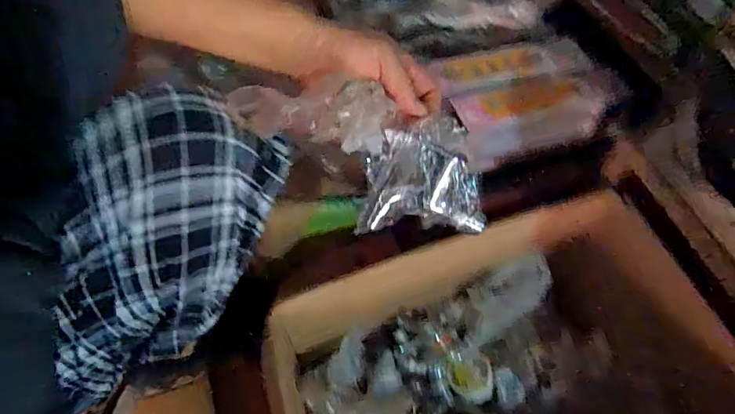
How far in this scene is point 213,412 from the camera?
2.070 feet

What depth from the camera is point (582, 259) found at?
0.550 meters

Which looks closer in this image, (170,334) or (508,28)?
(170,334)

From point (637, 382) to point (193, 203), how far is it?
50.3 cm

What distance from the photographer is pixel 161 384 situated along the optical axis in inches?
24.71

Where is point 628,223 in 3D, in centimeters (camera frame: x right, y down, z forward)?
(31.4, 2.0, 52.6)

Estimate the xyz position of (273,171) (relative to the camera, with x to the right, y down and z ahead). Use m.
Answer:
(-0.082, -0.031, 0.381)

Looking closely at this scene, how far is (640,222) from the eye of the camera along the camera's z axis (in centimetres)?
52.1

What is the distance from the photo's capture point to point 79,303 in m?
0.305

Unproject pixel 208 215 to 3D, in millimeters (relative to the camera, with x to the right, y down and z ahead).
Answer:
(-114, 6, 312)

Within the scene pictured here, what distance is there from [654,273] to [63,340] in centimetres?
58.7

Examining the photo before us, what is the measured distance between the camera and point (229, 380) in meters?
0.647

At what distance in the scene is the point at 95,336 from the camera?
12.89 inches

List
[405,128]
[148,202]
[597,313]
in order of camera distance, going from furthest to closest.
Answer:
[597,313]
[405,128]
[148,202]

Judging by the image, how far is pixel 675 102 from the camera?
498 millimetres

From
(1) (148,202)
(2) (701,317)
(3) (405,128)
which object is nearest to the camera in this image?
(1) (148,202)

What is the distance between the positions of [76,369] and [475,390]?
431 millimetres

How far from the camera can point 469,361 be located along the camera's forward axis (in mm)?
557

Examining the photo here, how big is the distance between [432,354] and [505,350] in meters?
0.093

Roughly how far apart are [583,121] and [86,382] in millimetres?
576

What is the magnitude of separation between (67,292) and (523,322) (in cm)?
49.1

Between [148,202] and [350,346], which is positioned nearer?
[148,202]
